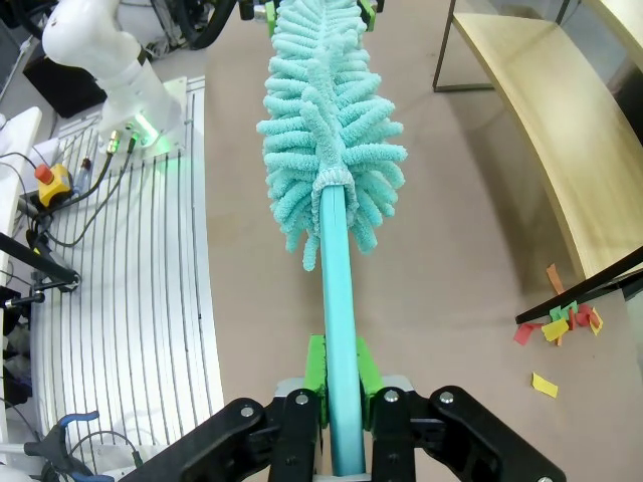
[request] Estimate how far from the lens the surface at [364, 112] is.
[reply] about 14.8 cm
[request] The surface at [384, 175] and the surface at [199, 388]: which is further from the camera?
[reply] the surface at [199, 388]
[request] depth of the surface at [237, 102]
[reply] about 58.0 cm
